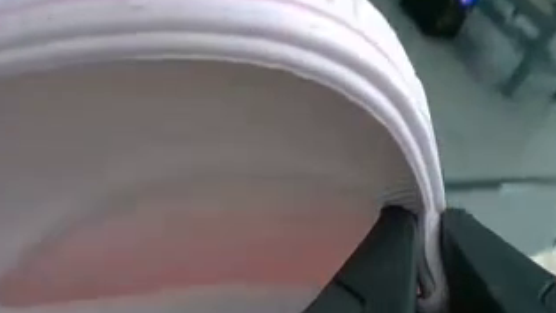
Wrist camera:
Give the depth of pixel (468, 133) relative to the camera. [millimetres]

Roughly 2997 mm.

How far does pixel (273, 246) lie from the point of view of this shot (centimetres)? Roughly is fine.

Roughly 13 cm.

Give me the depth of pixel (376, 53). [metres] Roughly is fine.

Roughly 0.10 m.

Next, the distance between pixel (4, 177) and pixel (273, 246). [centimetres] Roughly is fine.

Roughly 5 cm.

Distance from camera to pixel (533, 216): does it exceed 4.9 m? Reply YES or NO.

NO.

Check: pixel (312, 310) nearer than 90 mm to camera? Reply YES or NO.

YES.

